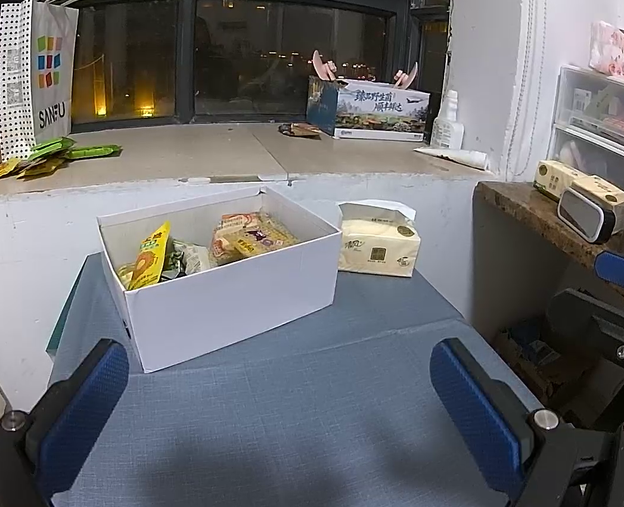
how far away is the SANFU paper bag near (35, 73) from the white open box near (229, 294)
Answer in meters. Leave out the unit.
0.741
how far away is the printed box near (378, 115) from the tissue pack near (378, 243)
Answer in meters. Leave out the unit.
0.529
how far away is the spot at pixel (128, 17) from the blue-grey table near (289, 448)
Answer in meters. Leave out the unit.
1.127
how far away is the spot at pixel (300, 111) from the spot at pixel (413, 151)
Answer in meters. Leave out the unit.
0.419
how far away is the spot at pixel (240, 245) from the spot at pixel (157, 436)
Answer in meters. Leave out the unit.
0.254
how far away is the spot at pixel (550, 149) from the spot at pixel (359, 288)
Answer in meters. Leave out the unit.
0.715
Is the printed box near (378, 115) more remote from the camera than the white open box near (229, 294)?
Yes.
How far is the blue-grey table near (289, 448) from me, looking through this camera in meters? Leave out the unit.
0.319
